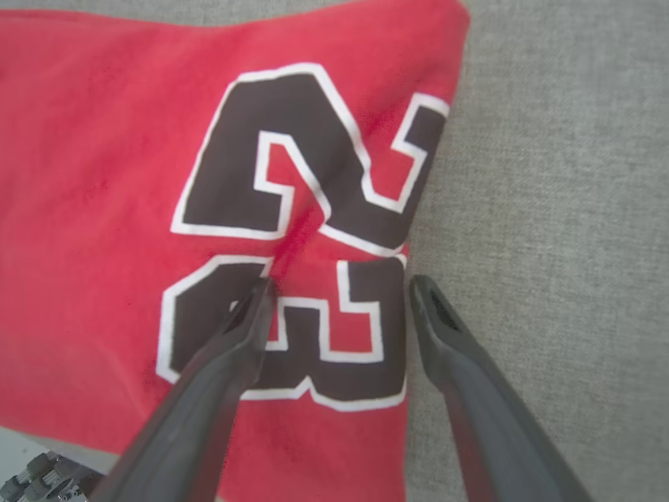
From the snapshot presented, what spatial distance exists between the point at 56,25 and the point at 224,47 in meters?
0.08

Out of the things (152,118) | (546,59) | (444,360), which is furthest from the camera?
(152,118)

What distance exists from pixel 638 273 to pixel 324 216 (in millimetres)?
85

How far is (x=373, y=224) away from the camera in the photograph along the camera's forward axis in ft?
0.31

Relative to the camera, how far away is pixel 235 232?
0.323 feet

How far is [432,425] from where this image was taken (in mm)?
98

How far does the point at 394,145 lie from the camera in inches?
3.74

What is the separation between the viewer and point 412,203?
0.10 metres

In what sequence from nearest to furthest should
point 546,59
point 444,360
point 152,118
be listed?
point 444,360 < point 546,59 < point 152,118

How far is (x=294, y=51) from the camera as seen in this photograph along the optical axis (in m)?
0.10

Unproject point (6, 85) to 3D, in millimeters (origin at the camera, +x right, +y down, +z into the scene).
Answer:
(-124, -62, 134)

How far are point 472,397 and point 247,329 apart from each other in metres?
0.06

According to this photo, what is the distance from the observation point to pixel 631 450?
0.258 feet

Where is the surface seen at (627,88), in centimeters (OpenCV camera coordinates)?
(7.9, -4.4, 8.9)

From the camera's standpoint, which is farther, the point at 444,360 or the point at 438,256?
the point at 438,256

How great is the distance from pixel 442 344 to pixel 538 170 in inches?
2.22

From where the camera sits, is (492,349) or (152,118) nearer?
(492,349)

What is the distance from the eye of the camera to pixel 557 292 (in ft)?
0.29

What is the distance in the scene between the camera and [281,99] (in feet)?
0.31

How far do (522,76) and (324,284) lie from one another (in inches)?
3.24

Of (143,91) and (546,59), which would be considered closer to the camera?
(546,59)

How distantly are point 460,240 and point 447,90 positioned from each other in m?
0.04

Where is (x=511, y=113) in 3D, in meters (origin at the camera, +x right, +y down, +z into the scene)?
(0.050, -0.039, 0.097)
